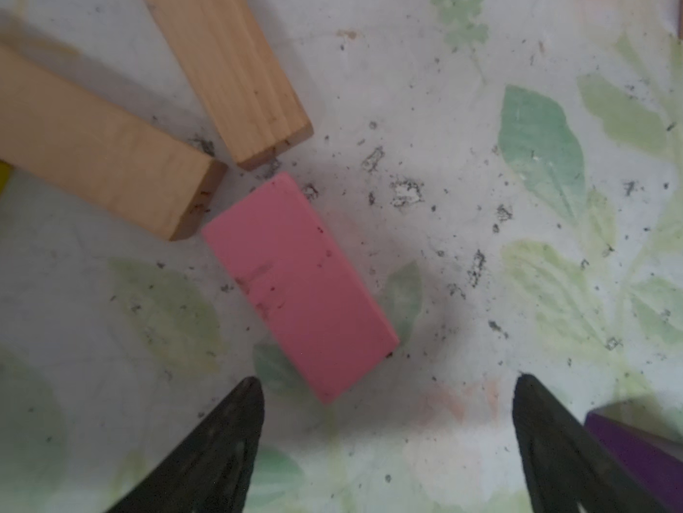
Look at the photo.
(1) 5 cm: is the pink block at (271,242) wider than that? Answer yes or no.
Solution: no
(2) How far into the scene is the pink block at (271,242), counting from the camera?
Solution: 9.5 cm
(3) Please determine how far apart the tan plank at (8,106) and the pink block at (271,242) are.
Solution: 7.3 cm
